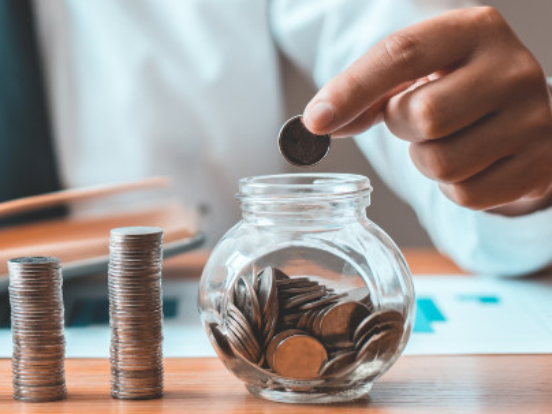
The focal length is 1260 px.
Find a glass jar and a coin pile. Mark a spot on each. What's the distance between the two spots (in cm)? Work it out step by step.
Glass jar: pixel (308, 291), depth ≈ 47.7 cm
Coin pile: pixel (305, 327), depth ≈ 47.4 cm
Offset in the image plane ≈ 1.3 cm
Depth offset = 47.7 - 47.4 = 0.3 cm
Straight-line distance = √(offset in the image plane² + depth offset²) = √(1.3² + 0.3²) = 1.3 cm
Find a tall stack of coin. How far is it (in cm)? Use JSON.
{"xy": [135, 313], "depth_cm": 50.0}
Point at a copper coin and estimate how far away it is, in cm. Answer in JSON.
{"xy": [298, 357], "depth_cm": 47.4}
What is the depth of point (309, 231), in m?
0.499
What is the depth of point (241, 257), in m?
0.500
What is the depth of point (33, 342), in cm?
50.2
